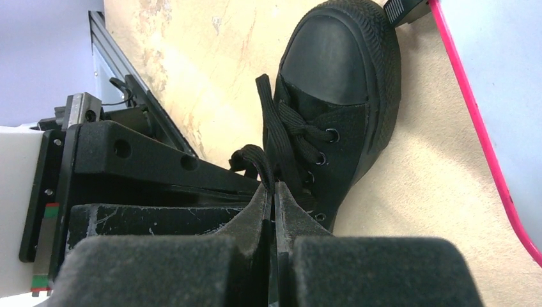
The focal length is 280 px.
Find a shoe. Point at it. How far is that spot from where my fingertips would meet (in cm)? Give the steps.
Where the fingertips would meet: at (273, 186), depth ≈ 15.0 cm
Shoe: at (330, 109), depth ≈ 15.8 cm
Ahead = object depth − fingertip depth = 15.8 − 15.0 = 0.8 cm
Right of the fingertips ≈ 3.2 cm
Down from the fingertips ≈ -4.3 cm
Straight-line distance = √(ahead² + right² + down²) = √(0.8² + 3.2² + (-4.3)²) = 5.4 cm
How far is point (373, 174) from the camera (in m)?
0.199
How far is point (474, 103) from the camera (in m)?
0.117
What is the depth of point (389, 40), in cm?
14.2
